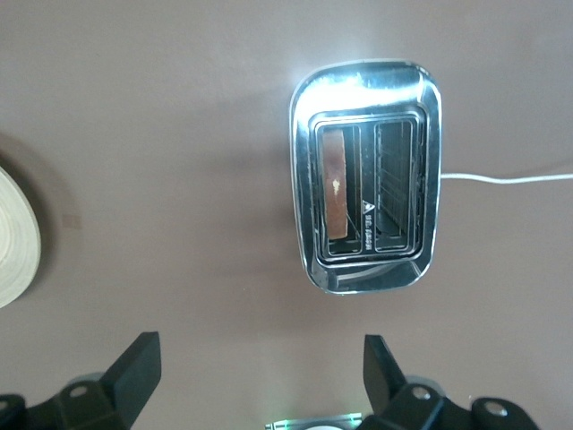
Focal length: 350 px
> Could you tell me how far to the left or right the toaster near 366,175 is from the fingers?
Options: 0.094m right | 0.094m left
0.094m right
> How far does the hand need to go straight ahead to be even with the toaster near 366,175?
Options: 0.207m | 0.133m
0.207m
